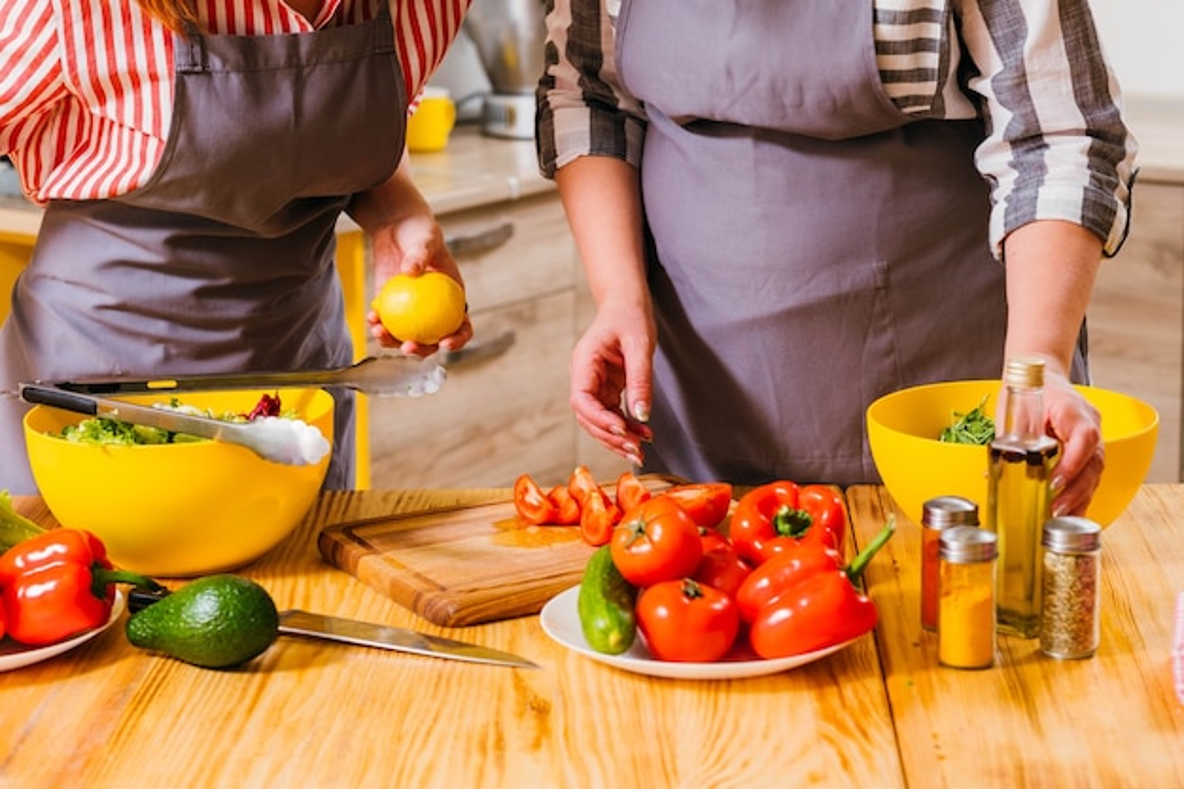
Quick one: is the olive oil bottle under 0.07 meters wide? yes
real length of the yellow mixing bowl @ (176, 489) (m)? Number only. 0.22
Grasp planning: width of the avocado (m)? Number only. 0.06
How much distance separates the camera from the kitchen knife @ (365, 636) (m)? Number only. 1.94
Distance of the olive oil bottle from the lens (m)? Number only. 1.90
